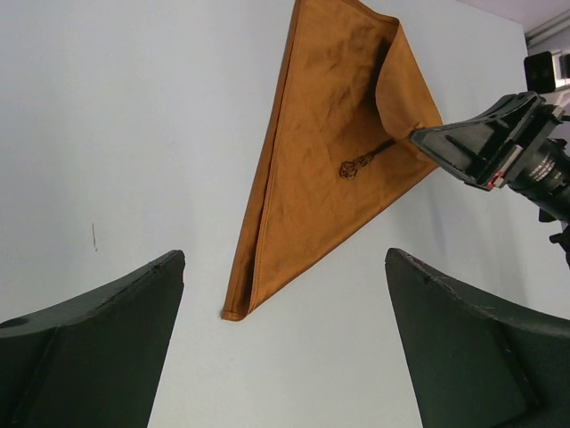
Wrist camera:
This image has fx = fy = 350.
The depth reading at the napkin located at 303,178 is 42.5 cm.
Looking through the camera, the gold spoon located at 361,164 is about 47.0 cm away.
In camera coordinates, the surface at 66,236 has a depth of 30.0 cm.
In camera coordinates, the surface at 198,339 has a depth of 34.3 cm.
